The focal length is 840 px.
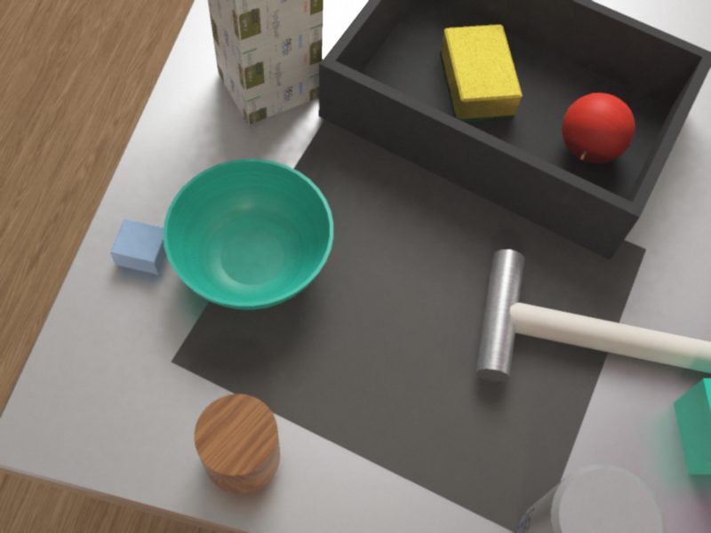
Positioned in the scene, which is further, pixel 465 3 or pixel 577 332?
pixel 465 3

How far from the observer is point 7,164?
165.6 centimetres

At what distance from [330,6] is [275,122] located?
157 millimetres

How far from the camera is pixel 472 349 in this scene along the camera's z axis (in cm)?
69.9

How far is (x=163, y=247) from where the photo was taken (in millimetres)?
711

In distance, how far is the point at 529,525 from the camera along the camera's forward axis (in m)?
0.591

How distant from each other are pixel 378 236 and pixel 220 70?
22.6 centimetres

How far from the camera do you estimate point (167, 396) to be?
668 millimetres

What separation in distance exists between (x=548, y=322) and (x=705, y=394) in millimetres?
129

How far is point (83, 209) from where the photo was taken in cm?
161.9

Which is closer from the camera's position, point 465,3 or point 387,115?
point 387,115

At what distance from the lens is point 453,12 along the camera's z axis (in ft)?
2.838

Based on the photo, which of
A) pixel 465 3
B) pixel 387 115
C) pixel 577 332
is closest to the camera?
pixel 577 332

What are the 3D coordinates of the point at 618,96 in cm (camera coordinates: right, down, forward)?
(25.8, -16.7, 82.6)

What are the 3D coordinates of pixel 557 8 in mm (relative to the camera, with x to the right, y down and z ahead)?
(192, -245, 799)

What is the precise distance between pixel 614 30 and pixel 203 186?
1.338ft

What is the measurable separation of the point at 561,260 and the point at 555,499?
0.261 meters

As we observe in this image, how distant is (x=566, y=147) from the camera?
794mm

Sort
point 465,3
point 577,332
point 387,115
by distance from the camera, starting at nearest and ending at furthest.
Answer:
point 577,332, point 387,115, point 465,3

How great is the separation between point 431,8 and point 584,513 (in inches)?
21.36

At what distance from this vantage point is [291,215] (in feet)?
2.397

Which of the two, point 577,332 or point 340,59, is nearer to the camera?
point 577,332

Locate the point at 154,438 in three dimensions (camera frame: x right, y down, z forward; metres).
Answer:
(-0.156, 0.133, 0.652)
